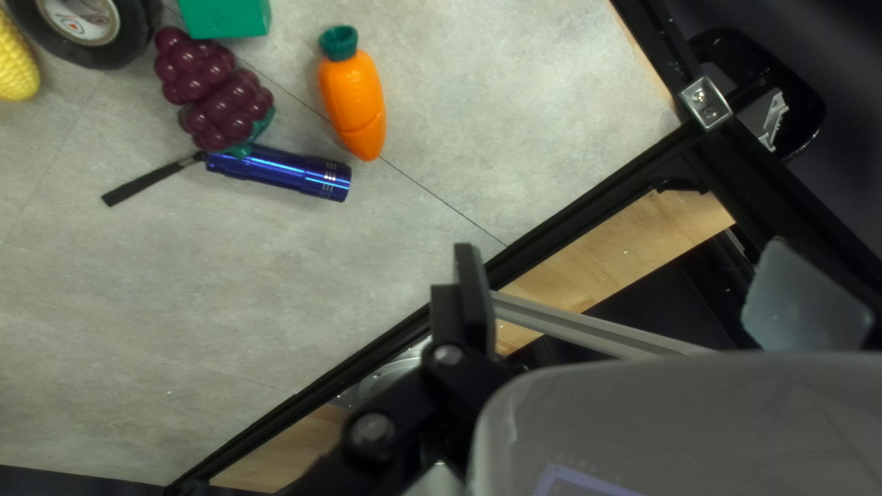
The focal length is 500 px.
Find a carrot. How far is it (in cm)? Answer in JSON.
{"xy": [356, 99], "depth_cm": 27.1}
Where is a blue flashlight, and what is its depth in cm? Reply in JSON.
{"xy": [285, 172], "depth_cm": 31.2}
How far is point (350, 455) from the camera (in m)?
0.093
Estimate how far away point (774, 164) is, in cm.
30.5
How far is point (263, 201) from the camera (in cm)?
35.2
